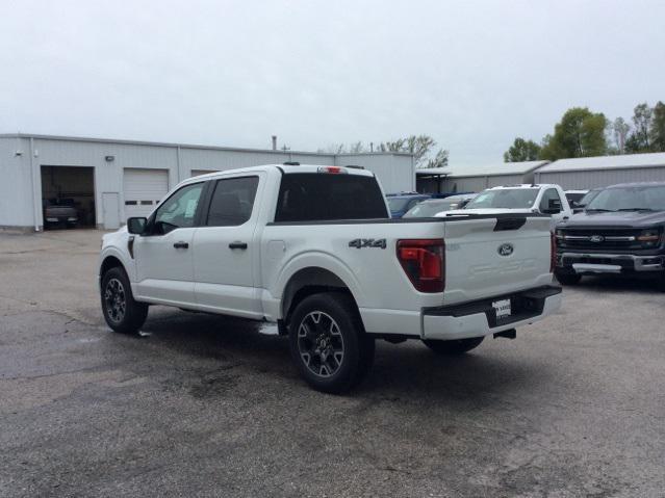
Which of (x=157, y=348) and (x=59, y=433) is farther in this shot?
(x=157, y=348)

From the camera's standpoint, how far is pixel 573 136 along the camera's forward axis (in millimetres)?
67856

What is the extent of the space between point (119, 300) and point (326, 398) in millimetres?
3880

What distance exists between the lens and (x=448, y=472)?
13.3ft

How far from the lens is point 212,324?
8.89m

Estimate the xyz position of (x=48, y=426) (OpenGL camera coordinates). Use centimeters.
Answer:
(-212, -133, -491)

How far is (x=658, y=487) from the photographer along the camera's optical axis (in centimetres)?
380

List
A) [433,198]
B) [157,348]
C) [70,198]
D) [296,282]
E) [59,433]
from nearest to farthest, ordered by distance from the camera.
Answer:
1. [59,433]
2. [296,282]
3. [157,348]
4. [433,198]
5. [70,198]

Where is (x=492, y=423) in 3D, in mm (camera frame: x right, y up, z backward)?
(1195, -1303, -4890)

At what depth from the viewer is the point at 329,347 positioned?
5.59 metres

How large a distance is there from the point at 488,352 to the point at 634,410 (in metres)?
2.05

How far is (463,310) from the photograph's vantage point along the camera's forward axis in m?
5.03

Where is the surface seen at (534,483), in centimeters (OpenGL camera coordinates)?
(119, -139, -388)

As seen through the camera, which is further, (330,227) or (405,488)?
(330,227)

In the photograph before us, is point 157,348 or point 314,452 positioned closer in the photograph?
point 314,452

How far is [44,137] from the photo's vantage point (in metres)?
27.8

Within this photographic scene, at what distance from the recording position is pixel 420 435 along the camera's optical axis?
4683 millimetres

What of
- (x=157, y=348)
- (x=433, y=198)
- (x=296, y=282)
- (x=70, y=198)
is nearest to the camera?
(x=296, y=282)

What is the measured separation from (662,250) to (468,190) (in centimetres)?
3624

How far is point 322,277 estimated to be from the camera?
18.5 ft

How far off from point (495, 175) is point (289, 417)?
1673 inches

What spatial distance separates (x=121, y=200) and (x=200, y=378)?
25743 mm

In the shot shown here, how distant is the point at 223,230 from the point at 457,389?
2742 mm
